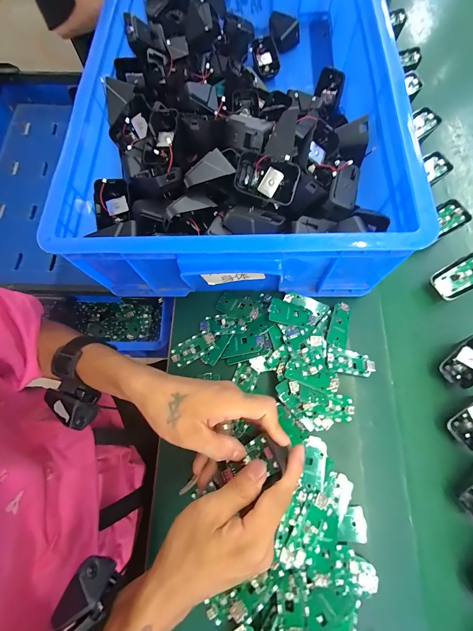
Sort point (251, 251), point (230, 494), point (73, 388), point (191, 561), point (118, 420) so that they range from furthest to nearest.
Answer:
point (118, 420) → point (73, 388) → point (251, 251) → point (230, 494) → point (191, 561)

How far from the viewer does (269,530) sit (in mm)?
204

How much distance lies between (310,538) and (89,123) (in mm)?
558

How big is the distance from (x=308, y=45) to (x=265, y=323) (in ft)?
2.023

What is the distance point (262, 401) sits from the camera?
0.772ft

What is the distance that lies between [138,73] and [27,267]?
46.1cm

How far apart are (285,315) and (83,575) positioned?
0.322 meters

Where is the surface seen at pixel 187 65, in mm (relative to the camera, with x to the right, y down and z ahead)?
(-85, -430, 462)

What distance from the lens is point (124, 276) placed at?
1.174 feet

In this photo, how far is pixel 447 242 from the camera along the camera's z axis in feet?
1.389

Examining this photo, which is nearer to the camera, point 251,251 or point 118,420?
point 251,251

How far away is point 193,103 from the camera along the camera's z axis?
0.401 meters

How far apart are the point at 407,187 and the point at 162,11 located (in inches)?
23.18

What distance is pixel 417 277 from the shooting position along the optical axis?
42.0 centimetres

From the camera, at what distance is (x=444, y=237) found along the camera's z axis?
425mm

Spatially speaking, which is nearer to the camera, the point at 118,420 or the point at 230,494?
the point at 230,494

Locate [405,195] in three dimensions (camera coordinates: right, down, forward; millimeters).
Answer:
(173, -123, 275)

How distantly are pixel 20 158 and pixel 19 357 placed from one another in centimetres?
71.3

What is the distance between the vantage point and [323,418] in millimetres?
329

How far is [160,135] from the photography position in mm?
360

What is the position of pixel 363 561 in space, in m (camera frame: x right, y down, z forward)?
(0.135, 0.262, 0.286)

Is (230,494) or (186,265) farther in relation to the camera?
(186,265)

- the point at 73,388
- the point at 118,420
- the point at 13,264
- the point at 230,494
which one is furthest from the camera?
the point at 13,264
